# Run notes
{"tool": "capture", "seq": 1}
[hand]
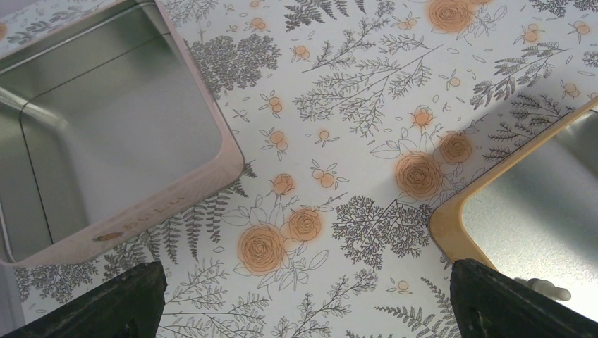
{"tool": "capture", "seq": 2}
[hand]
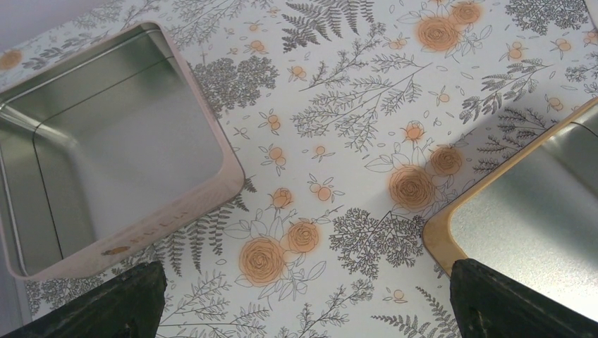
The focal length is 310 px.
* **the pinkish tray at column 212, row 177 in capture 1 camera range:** 241 millimeters.
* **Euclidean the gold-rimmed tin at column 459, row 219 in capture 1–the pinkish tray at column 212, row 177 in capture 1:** 179 millimeters.
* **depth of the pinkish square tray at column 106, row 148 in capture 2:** 322 millimeters.
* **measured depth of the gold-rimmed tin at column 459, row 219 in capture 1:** 192 millimeters.
